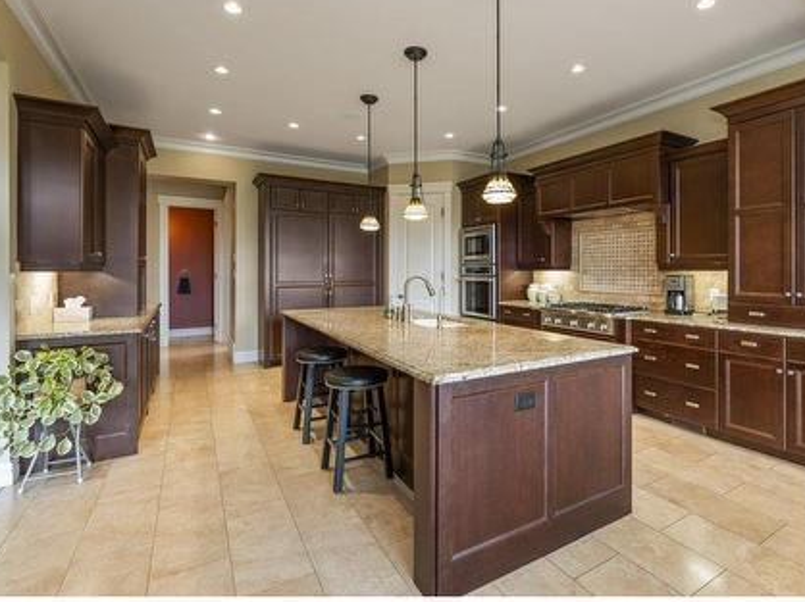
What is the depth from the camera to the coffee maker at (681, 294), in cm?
390.0
